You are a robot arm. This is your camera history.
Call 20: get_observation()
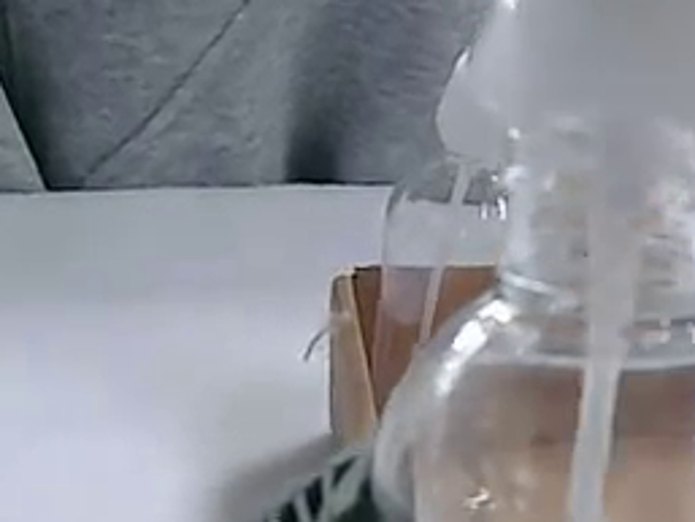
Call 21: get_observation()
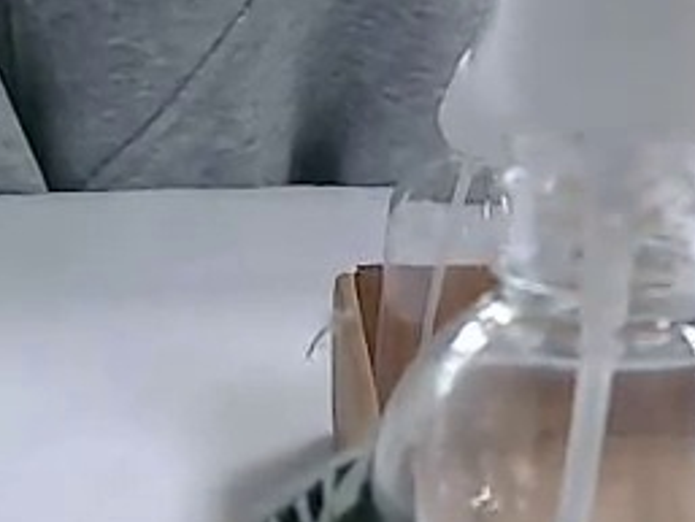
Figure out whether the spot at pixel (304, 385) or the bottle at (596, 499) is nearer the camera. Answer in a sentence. It looks like the bottle at (596, 499) is nearer.
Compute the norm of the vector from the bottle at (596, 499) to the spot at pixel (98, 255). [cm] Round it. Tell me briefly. Estimated: 39 centimeters.
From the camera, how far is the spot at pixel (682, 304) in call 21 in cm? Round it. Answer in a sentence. The depth is 10 centimeters.
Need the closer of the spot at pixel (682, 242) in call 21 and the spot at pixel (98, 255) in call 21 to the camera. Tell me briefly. Closer: the spot at pixel (682, 242) in call 21
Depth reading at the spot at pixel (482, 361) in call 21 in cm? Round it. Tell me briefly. 11 centimeters or so.
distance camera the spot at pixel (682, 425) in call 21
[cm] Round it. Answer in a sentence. That's 10 centimeters.
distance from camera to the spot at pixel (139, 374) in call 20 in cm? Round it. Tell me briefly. Roughly 43 centimeters from the viewpoint.
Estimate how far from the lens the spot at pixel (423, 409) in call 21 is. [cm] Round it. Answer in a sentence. I'd estimate 11 centimeters.
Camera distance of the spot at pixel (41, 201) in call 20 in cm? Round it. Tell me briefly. Depth: 54 centimeters.
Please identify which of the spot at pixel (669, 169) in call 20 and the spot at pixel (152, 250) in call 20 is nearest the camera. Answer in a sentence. The closer one is the spot at pixel (669, 169) in call 20.
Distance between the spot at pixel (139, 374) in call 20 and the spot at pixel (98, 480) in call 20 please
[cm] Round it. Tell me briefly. Just about 5 centimeters.
